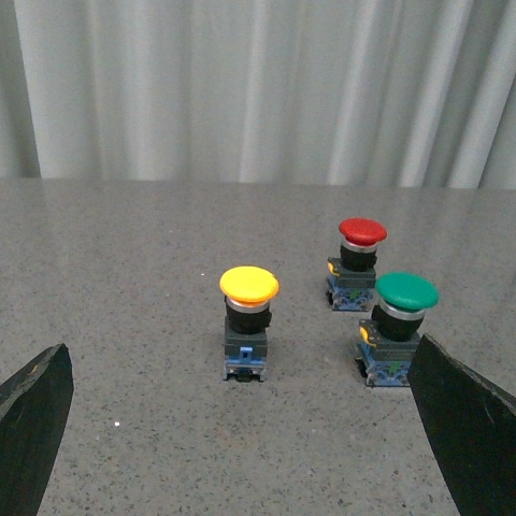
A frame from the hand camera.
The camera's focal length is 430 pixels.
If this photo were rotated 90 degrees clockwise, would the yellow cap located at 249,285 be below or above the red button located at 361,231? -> above
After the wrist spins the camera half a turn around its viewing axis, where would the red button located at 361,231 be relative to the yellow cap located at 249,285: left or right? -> left
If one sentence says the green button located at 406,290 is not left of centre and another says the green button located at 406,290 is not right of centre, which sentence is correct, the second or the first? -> the first
